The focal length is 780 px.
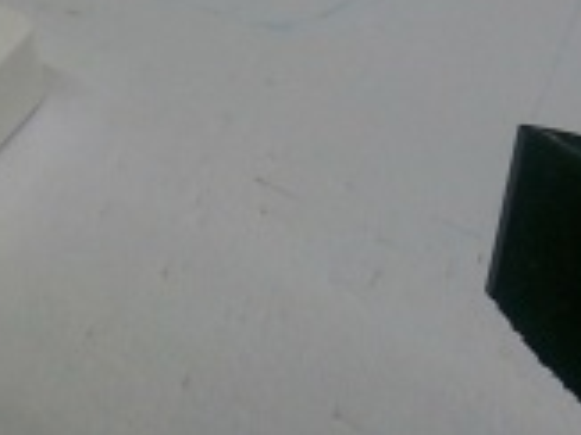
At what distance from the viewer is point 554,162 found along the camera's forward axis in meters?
0.10

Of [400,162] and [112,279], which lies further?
[400,162]

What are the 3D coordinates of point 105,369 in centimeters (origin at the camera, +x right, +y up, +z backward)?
(-4.8, -3.9, -19.6)

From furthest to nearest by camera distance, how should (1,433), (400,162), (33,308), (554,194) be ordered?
(400,162) → (33,308) → (1,433) → (554,194)

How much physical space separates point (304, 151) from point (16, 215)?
91 millimetres

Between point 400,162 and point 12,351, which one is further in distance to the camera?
point 400,162

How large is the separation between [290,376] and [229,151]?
0.251 ft

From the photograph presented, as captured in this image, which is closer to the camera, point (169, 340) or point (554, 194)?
point (554, 194)

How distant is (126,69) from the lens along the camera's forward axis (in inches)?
10.28

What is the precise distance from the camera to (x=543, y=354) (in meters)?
0.10

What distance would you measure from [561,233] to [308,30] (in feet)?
0.64

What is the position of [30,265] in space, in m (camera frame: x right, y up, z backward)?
(-0.073, -0.014, -0.211)

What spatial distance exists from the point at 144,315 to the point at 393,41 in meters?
0.14

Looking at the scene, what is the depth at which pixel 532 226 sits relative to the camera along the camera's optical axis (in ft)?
0.34

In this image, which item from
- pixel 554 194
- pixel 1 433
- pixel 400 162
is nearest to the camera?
pixel 554 194

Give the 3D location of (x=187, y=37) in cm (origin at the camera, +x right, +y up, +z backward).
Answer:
(-3.7, 6.4, -27.4)

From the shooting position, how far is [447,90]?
27.0 centimetres

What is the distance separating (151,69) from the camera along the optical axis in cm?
26.2

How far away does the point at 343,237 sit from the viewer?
0.23 meters

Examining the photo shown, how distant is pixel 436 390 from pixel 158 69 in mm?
136

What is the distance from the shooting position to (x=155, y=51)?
0.27 metres

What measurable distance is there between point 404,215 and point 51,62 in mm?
128

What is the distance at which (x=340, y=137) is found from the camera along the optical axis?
0.830ft
